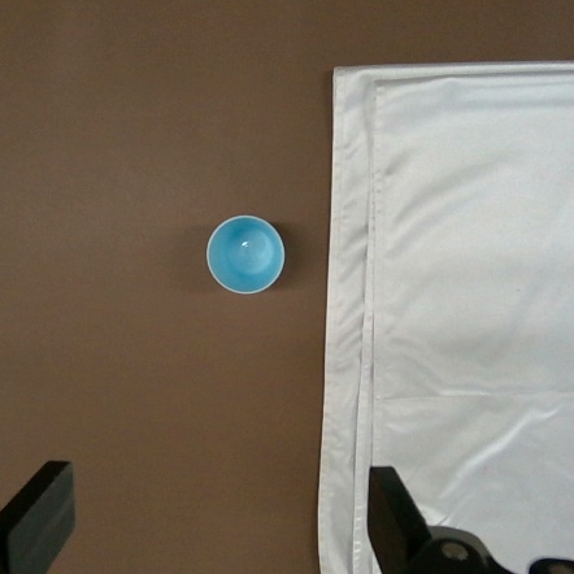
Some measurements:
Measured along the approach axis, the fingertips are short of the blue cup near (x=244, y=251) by 0.420 metres.
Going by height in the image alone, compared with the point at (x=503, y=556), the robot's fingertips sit higher.
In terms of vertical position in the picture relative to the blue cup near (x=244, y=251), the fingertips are further down.
